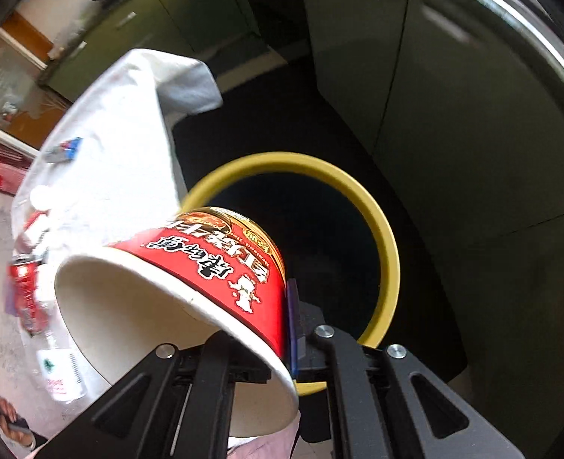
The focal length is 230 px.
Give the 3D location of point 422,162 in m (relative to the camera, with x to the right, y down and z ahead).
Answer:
(0.352, -0.167, 0.481)

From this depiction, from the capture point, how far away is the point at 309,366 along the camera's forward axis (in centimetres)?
6.4

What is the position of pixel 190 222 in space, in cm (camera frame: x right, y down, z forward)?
(-4.3, -0.3, 10.2)

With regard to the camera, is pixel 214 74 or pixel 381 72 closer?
pixel 381 72

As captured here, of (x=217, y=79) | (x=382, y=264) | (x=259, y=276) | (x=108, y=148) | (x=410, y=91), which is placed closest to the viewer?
(x=259, y=276)

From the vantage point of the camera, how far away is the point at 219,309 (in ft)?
0.215

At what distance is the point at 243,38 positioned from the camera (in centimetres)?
119.4

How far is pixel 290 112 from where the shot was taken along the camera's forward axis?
3.135 feet

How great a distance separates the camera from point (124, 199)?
0.650 ft

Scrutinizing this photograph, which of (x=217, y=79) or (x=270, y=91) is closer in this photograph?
(x=270, y=91)

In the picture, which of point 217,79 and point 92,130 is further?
point 217,79

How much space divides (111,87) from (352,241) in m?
0.431

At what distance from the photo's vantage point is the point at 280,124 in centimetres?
95.4

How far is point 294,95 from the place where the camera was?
0.970 m

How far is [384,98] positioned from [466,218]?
1.171 feet

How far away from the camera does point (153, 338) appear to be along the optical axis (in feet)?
0.392

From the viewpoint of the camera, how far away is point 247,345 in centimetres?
6.3

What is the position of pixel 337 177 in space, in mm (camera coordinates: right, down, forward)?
(49, -46, 196)

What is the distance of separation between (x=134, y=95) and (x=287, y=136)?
769 millimetres

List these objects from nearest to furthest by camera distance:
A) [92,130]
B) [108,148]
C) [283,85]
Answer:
[108,148]
[92,130]
[283,85]

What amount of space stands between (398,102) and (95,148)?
60.3 cm

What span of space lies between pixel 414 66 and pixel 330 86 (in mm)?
505

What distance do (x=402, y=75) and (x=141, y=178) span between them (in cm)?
51.2
